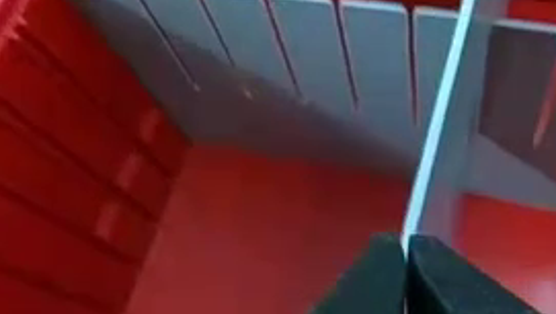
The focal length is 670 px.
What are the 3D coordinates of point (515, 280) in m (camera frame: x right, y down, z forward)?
(0.145, 0.075, 0.392)

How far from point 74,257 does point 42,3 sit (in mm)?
141

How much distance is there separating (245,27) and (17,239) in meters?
0.149

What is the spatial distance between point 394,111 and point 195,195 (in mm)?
171

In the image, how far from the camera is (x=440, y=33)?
27.2cm

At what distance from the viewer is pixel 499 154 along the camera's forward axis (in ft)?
1.162

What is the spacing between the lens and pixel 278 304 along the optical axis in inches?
16.45

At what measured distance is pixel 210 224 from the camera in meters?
0.450

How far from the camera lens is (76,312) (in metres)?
0.391

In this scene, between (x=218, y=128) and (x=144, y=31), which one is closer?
(x=144, y=31)

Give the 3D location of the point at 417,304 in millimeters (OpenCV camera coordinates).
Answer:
(20, 21, 91)

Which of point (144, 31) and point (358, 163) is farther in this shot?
point (358, 163)

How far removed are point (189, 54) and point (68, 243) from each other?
0.121 m

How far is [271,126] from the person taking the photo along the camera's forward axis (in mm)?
408

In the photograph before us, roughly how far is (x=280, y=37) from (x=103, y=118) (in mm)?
120

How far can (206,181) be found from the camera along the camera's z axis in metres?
0.462

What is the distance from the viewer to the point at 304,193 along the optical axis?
17.45 inches

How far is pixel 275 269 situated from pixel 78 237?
0.401ft

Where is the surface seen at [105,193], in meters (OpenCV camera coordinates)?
(-0.097, 0.021, 0.392)

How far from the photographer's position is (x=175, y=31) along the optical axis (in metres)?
0.329

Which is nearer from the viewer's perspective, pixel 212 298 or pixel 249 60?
pixel 249 60
